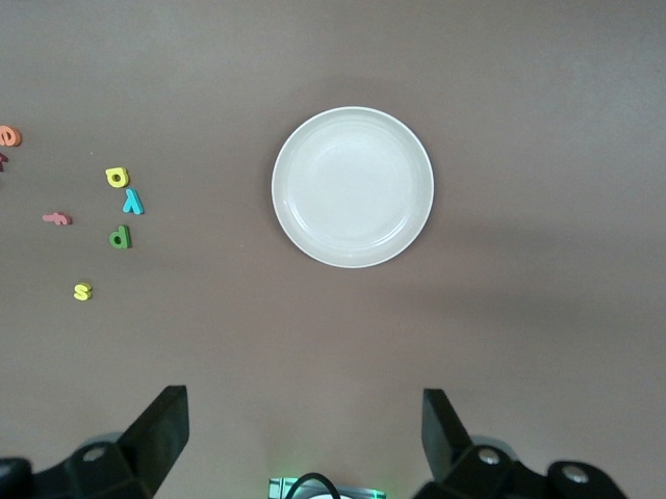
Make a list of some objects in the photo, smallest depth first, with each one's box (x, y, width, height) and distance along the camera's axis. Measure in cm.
1. white plate: [272, 107, 162, 161]; 51.4 cm
2. yellow letter: [105, 167, 25, 21]; 53.1 cm
3. blue letter: [123, 188, 21, 27]; 53.3 cm
4. yellow letter: [74, 283, 18, 17]; 57.6 cm

